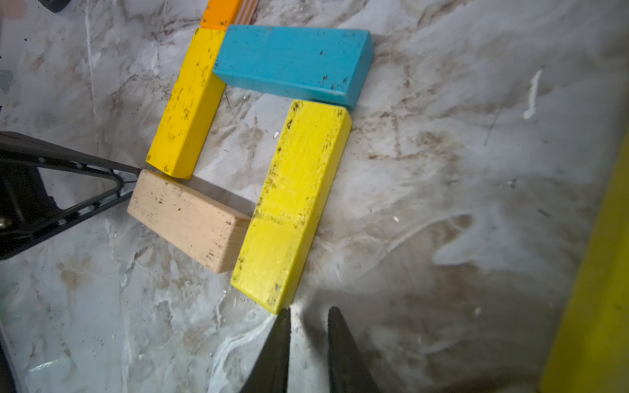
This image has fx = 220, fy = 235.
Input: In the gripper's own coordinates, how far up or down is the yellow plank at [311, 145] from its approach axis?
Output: Up: 6.2 centimeters.
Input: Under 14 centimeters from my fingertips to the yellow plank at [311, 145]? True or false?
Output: True.
